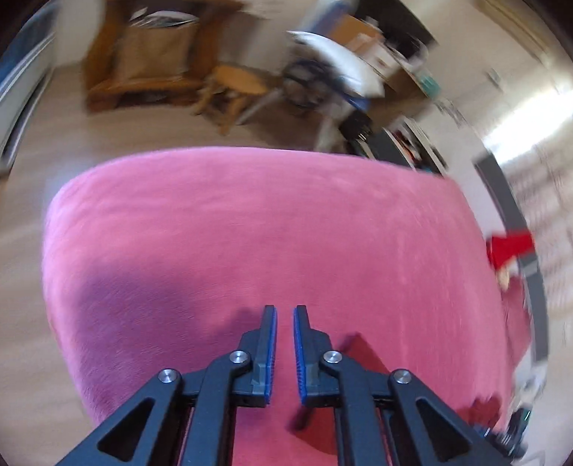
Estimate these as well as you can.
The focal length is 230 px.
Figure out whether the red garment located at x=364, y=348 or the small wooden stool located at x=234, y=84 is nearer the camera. the red garment
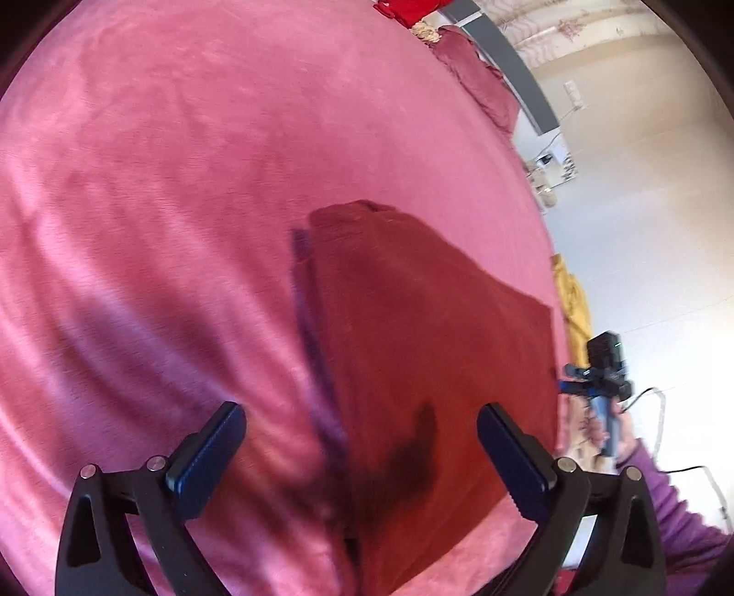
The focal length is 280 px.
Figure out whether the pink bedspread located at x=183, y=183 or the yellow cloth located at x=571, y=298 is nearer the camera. the pink bedspread
